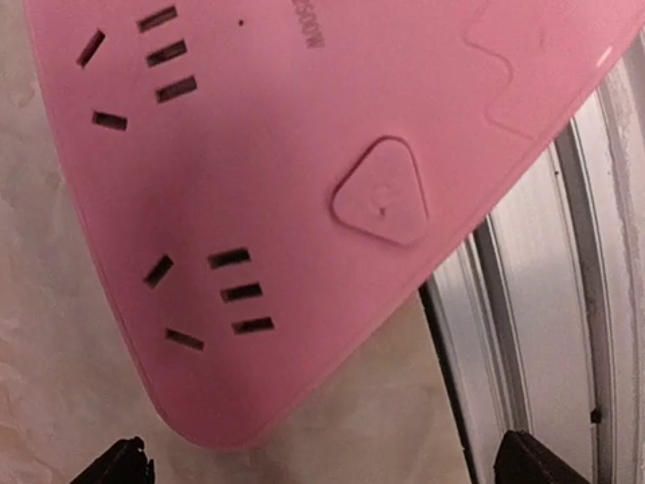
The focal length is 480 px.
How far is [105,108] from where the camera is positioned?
0.073 m

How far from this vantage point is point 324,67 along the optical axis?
6.6 cm

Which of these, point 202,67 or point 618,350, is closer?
point 202,67

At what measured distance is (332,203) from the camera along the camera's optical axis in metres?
0.070

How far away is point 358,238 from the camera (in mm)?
72

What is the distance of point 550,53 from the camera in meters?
0.060

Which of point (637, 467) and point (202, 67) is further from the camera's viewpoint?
point (637, 467)

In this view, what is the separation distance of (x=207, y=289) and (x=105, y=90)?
0.126ft

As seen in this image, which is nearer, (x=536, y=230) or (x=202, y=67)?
(x=202, y=67)

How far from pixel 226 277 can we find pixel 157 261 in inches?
0.51

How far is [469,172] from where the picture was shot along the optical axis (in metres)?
0.066

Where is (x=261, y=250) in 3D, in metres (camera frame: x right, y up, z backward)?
(-0.010, -0.001, -0.075)

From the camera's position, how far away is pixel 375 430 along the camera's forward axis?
125mm

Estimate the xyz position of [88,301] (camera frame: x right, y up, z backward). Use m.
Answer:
(-0.062, -0.016, -0.115)

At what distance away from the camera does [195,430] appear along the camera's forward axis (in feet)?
0.287

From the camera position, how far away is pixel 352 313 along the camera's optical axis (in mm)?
75

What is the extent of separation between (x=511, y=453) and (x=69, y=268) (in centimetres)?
11.5

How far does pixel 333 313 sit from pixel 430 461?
0.081 m

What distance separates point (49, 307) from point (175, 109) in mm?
78

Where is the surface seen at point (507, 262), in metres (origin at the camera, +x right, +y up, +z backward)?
(0.047, -0.005, -0.114)
